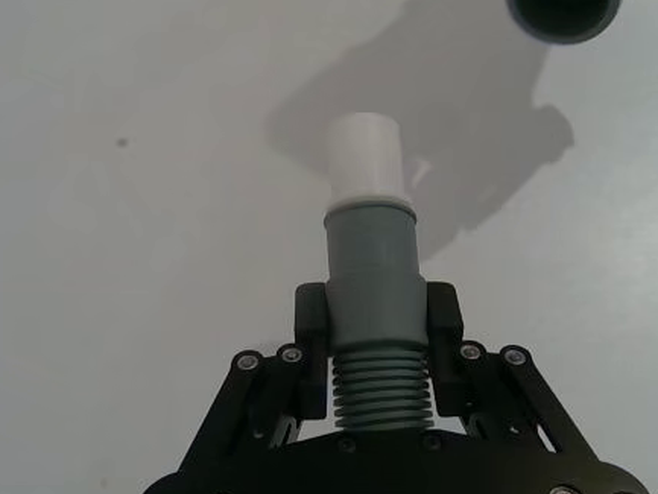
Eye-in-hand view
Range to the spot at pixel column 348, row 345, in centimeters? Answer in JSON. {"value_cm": 14.3}
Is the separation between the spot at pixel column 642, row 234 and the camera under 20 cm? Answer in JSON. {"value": false}
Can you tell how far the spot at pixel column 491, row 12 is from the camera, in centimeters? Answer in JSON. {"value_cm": 32.8}
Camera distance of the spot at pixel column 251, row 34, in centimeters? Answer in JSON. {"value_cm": 32.4}
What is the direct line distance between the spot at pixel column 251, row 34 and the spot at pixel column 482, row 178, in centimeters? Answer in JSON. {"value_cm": 14.9}
